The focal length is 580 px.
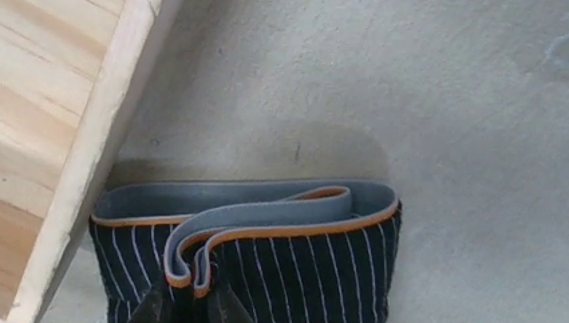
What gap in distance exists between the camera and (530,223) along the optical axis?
0.579 feet

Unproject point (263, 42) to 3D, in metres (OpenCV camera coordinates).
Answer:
(-0.006, -0.030, 0.155)

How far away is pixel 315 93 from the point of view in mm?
161

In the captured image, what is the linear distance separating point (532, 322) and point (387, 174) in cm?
7.1

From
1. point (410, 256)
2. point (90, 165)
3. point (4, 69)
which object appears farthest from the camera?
point (410, 256)

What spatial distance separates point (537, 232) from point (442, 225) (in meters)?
0.027

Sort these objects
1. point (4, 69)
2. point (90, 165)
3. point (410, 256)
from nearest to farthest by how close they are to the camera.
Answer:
point (90, 165) < point (4, 69) < point (410, 256)

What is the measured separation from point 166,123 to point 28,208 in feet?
0.168

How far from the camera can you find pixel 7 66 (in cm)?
15.3

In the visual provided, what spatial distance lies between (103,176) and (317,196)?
5.9cm

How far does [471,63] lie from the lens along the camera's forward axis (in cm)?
15.8

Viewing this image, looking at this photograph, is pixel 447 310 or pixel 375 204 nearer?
pixel 375 204

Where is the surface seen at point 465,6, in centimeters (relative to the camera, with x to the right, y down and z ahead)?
(4.2, -3.7, 15.3)

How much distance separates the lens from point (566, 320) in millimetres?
190

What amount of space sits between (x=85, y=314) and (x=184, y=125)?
0.260ft

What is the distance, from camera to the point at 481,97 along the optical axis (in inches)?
6.37

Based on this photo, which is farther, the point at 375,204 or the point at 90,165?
the point at 375,204

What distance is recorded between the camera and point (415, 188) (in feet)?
0.564

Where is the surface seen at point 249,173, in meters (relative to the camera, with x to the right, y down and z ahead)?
(-0.011, 0.004, 0.170)

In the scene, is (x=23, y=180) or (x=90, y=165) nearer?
(x=90, y=165)

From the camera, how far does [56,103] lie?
0.157m

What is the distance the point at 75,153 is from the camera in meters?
0.113
